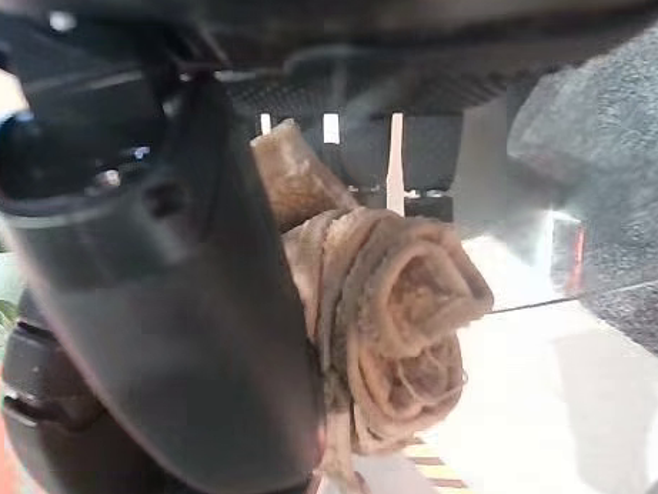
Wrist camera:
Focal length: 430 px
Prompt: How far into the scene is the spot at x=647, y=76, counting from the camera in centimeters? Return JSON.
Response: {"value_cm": 54.6}

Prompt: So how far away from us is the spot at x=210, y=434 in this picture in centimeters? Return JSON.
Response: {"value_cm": 8.4}

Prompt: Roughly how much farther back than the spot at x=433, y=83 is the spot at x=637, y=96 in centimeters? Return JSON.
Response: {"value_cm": 49.5}

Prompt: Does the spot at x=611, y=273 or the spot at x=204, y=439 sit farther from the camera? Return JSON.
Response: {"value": "spot at x=611, y=273"}

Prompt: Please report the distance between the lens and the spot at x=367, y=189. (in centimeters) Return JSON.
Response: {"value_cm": 12.8}

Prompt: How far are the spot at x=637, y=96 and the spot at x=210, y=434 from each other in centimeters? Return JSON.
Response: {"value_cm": 67.8}

